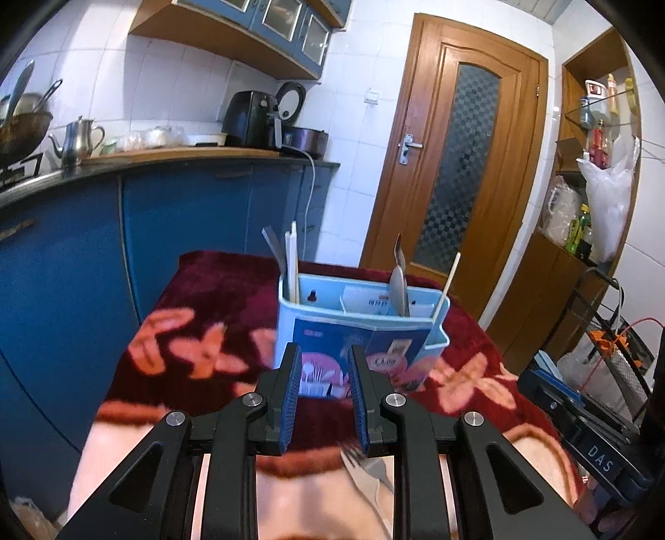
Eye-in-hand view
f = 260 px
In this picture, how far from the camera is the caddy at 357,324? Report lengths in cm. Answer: 20.4
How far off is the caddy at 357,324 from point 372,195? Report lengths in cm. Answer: 135.3
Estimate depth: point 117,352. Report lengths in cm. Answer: 46.7
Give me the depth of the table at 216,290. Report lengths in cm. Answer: 38.9
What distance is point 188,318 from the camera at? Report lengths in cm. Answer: 31.7
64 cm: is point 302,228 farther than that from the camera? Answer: yes
